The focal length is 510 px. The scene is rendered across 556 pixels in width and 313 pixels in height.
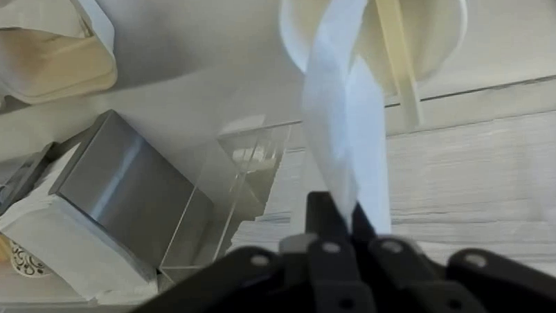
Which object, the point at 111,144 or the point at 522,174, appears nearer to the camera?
the point at 522,174

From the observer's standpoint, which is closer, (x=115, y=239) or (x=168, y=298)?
(x=168, y=298)

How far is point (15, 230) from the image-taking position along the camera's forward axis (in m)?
0.501

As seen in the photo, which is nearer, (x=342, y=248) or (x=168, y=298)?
(x=168, y=298)

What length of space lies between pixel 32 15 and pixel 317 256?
41.5 centimetres

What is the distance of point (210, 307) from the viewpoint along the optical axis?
100 millimetres

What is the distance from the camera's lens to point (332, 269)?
0.116 m

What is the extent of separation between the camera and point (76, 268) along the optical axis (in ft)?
1.709

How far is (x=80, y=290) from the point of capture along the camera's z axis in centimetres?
55.2

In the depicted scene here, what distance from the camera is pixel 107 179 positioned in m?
0.490

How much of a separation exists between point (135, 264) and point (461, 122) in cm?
32.5

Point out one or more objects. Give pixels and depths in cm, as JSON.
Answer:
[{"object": "pale stirring stick", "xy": [392, 28], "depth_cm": 27.9}, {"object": "folded napkin", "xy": [334, 97], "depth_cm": 13.5}]

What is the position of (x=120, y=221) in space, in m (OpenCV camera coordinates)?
(-0.156, 0.065, 0.490)

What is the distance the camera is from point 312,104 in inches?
5.37

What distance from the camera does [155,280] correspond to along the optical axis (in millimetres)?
512

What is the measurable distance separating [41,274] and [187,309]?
0.639 metres

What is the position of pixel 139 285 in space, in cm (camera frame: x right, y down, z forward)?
(-14.2, 13.3, 50.7)
